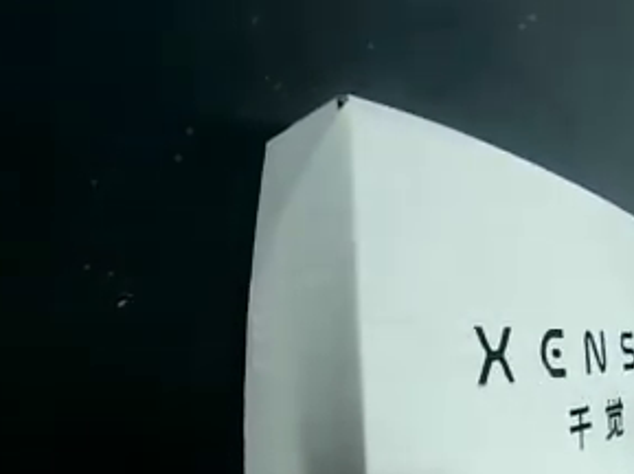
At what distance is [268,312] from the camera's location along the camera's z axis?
125 mm

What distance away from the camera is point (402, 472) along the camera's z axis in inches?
3.57

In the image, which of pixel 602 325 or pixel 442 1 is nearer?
pixel 602 325

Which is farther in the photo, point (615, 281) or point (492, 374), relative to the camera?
point (615, 281)

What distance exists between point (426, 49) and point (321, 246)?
0.109m

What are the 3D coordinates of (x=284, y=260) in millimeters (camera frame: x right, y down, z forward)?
(-9, 6, 122)

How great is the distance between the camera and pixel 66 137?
11.4cm

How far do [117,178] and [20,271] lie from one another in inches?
1.42

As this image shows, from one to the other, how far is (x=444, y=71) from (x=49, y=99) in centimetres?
14.2

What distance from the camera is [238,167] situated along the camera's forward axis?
0.137 m

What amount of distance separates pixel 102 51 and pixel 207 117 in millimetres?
40

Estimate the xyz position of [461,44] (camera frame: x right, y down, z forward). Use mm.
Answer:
(57, -86, 182)

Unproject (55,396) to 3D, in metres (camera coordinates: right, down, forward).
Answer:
(-0.074, 0.038, 0.109)

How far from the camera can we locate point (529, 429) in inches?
4.42

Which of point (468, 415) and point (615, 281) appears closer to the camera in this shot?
point (468, 415)

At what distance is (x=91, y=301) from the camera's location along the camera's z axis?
0.116m

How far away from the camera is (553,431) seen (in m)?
0.117

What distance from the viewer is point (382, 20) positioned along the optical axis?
0.163 m

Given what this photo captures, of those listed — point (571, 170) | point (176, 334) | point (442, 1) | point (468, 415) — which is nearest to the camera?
point (468, 415)

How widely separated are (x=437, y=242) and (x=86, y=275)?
93 millimetres

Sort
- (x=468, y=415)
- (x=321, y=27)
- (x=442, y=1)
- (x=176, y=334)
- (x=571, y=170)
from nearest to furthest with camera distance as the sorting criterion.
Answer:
1. (x=468, y=415)
2. (x=176, y=334)
3. (x=321, y=27)
4. (x=442, y=1)
5. (x=571, y=170)

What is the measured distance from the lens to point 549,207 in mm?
141

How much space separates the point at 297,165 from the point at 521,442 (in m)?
0.098
